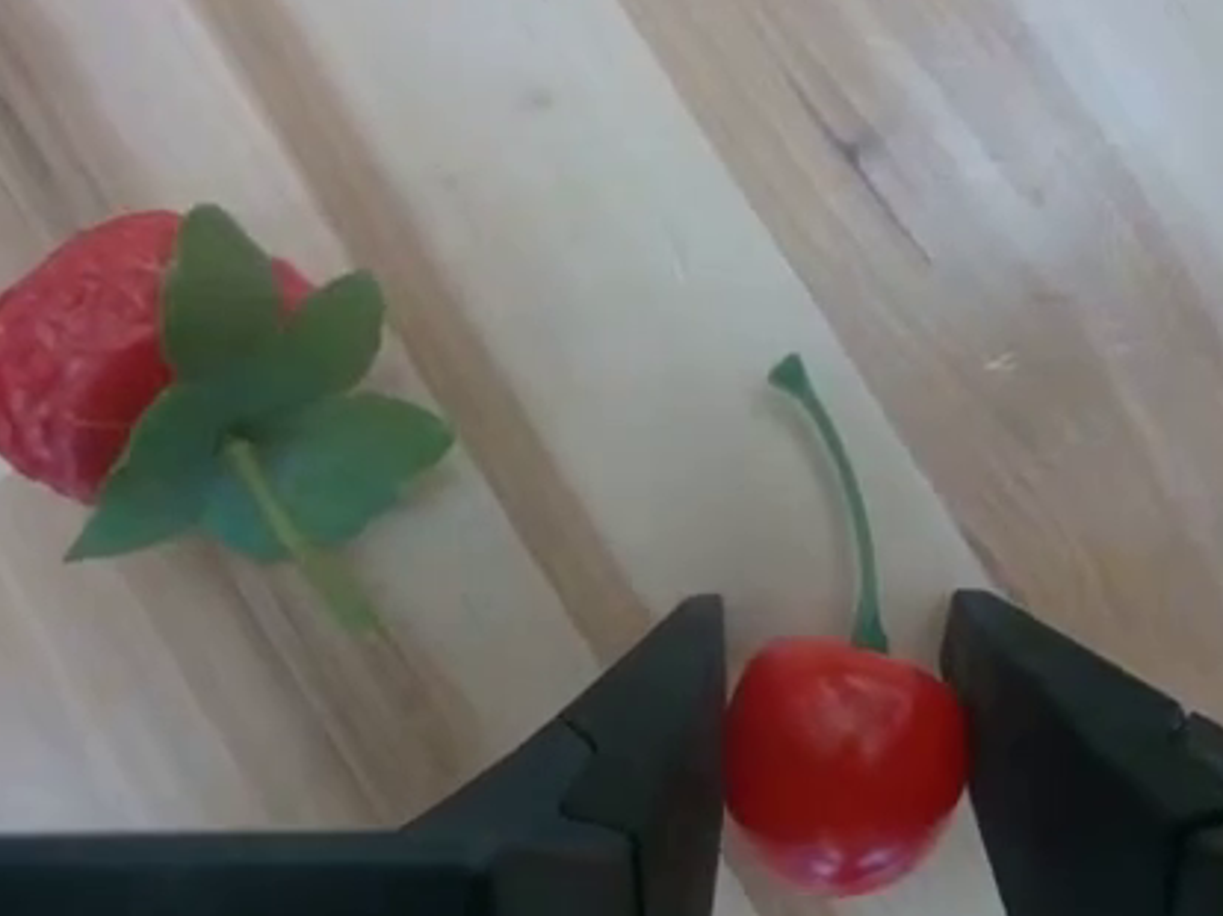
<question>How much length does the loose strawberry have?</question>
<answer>About 0.03 m</answer>
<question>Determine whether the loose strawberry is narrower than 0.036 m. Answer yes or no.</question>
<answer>Yes</answer>
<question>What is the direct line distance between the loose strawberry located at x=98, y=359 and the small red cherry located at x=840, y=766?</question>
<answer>About 0.08 m</answer>
